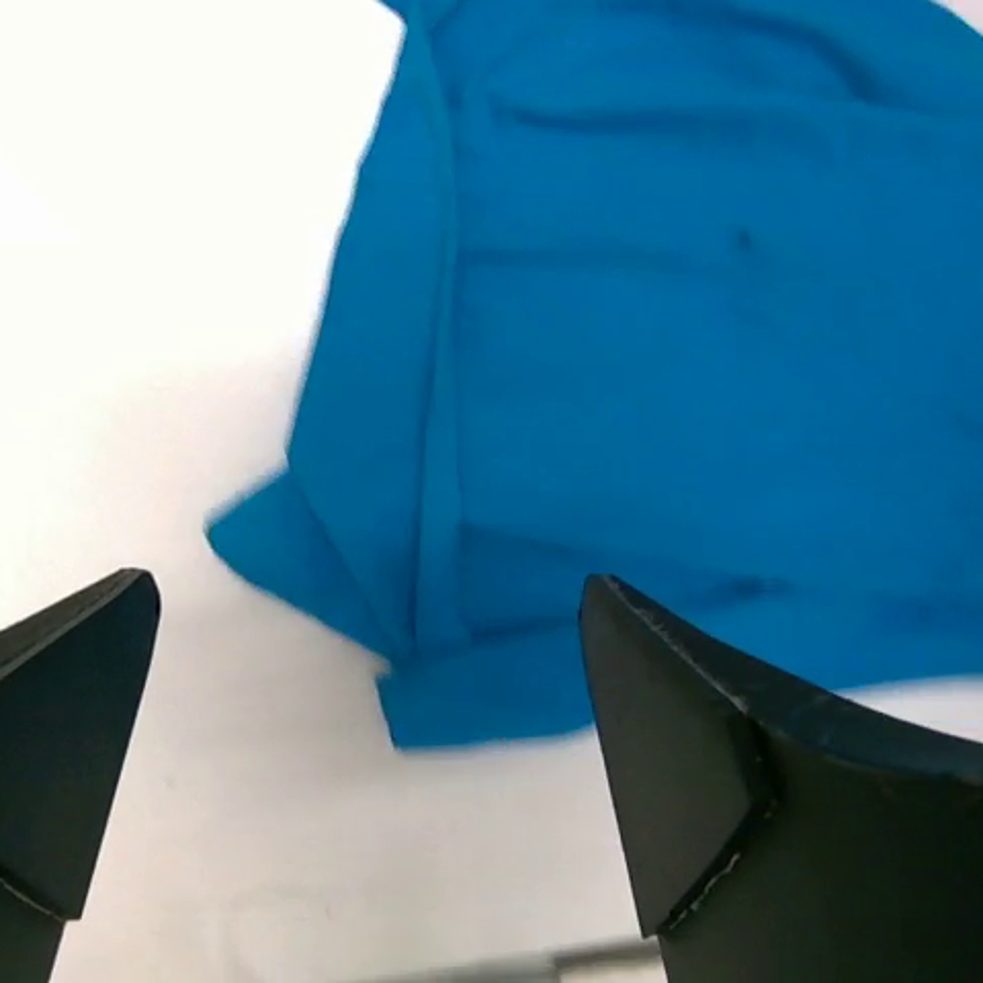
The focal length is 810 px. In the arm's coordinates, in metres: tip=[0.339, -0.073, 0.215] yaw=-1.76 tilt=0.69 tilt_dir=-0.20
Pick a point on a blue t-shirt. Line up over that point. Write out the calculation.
Blue t-shirt: pixel (695, 349)
Going straight down, the gripper lands at: (378, 454)
Offset right in the picture ~ 0.132 m
Offset up in the picture ~ 0.043 m
Picture right, in the arm's axes = (cos(yaw), sin(yaw)) = (cos(-1.76), sin(-1.76)) = (-0.188, -0.982)
Picture up, in the arm's axes = (-sin(yaw), cos(yaw)) = (0.982, -0.188)
Move = offset right * picture right + offset up * picture up = 0.132 * (-0.188, -0.982) + 0.043 * (0.982, -0.188) = (0.017, -0.138) m
Target = tip + move = (0.339, -0.073) + (0.017, -0.138) = (0.356, -0.211) m
Distance to move = sqrt(0.017**2 + (-0.138)**2) = 0.139 m
Already lined up (within 0.02 m)? 0.139 >= 0.02, so no
